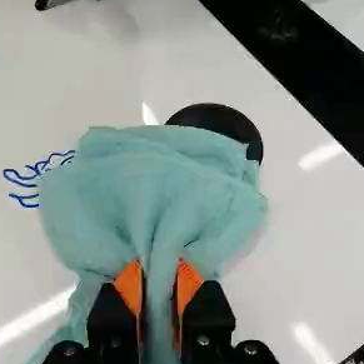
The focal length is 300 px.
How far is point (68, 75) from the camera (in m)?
0.290
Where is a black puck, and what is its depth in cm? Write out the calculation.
Pixel: (224, 122)
Edge pixels: (182, 109), (263, 143)
Size in the image = √((263 - 182)² + (143 - 109)²) = 88 px
Real size ≈ 7.8 cm
Distance from the camera = focal length · real size / size in the image = 300 · 7.8 / 88 = 26.6 cm
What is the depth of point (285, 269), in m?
0.223
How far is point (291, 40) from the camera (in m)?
0.317
